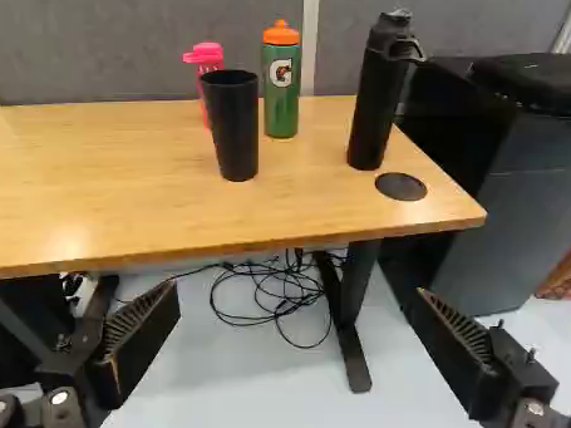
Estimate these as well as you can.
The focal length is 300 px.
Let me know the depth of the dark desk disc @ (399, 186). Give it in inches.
21.7
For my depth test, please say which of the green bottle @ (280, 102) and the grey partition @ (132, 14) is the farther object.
grey partition
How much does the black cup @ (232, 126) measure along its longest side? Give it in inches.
7.1
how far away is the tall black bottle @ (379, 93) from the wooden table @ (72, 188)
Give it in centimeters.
54.3
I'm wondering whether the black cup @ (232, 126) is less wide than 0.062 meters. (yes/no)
No
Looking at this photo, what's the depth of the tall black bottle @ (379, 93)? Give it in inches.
19.3
